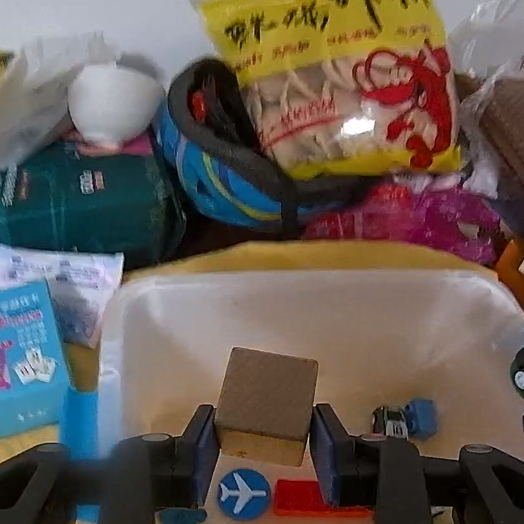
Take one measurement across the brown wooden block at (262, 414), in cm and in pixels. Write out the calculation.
Physical span ≈ 3.4 cm
Edge pixels: (255, 459), (273, 353)
Span in the image = √((273 − 255)² + (459 − 353)²) = 108 px
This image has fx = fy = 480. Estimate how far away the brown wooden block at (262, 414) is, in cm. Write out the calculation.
Depth = focal length × physical span ÷ span in the image = 480 × 3.4 ÷ 108 = 15.1 cm
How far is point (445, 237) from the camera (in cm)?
48.7
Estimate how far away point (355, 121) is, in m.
0.44
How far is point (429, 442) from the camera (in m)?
0.38
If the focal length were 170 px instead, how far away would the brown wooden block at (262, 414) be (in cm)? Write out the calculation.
Depth = focal length × physical span ÷ span in the image = 170 × 3.4 ÷ 108 = 5.4 cm
